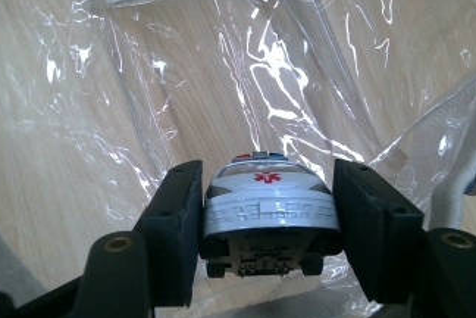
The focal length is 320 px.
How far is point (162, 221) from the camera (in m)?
0.069
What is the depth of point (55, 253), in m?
0.247
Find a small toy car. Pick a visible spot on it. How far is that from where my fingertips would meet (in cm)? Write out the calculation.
Where the fingertips would meet: at (267, 180), depth ≈ 11.2 cm
Small toy car: at (271, 228), depth ≈ 8.3 cm
Forward = object depth - fingertip depth = 8.3 - 11.2 = -2.9 cm
Right of the fingertips ≈ -0.1 cm
Down from the fingertips ≈ 1.1 cm
Straight-line distance = sqrt(forward^2 + right^2 + down^2) = sqrt((-2.9)^2 + (-0.1)^2 + 1.1^2) = 3.1 cm
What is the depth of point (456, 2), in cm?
31.6
